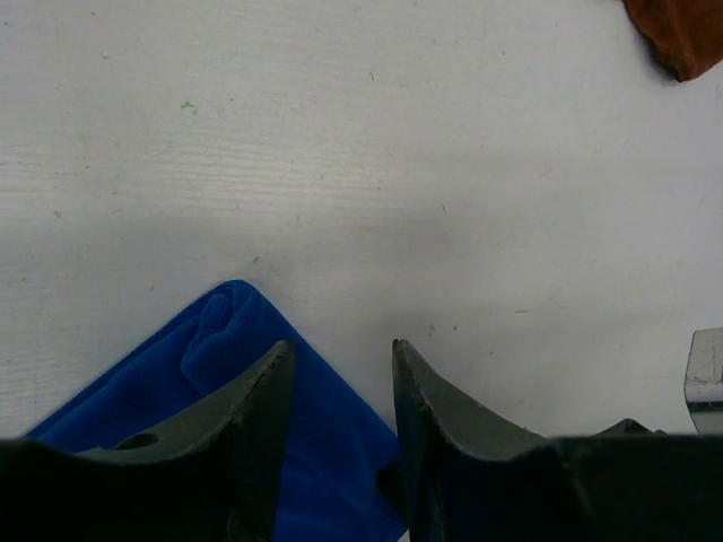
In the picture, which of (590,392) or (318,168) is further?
(590,392)

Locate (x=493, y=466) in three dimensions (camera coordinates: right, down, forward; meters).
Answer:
(0.012, 0.018, 0.042)

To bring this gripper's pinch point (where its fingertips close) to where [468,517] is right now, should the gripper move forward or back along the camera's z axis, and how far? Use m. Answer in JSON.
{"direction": "back", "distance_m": 0.093}

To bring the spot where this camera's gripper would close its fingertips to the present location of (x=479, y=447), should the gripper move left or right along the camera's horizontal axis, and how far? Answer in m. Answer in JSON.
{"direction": "right", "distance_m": 0.025}

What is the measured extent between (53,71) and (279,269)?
0.113 m

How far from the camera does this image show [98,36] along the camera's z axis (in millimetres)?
167

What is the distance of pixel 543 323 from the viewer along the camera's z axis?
27.2 cm

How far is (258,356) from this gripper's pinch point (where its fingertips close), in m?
0.056

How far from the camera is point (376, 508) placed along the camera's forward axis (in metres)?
0.219

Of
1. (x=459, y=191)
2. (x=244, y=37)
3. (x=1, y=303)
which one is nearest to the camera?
(x=1, y=303)

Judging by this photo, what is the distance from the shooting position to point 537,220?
0.858ft

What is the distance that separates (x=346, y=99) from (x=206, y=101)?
63 millimetres

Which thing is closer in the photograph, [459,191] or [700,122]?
[459,191]

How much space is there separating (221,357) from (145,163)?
8.5 cm

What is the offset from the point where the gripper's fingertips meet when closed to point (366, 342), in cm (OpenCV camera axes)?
(0.7, 1.0, 7.7)

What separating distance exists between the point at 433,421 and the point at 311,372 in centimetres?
12.8

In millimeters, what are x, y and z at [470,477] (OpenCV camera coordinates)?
(11, 21, 46)

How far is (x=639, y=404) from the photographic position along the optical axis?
0.319 metres

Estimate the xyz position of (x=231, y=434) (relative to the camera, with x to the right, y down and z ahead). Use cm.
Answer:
(-2.4, 2.8, 7.6)

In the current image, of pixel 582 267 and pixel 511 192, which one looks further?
pixel 582 267

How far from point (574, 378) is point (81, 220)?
0.948 ft

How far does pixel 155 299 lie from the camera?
18.4cm

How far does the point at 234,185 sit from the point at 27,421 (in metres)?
0.124

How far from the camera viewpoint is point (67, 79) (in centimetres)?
16.4

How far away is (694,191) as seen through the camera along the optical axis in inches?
12.53

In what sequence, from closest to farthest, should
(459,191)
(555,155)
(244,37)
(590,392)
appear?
1. (244,37)
2. (459,191)
3. (555,155)
4. (590,392)

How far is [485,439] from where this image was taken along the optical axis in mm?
71
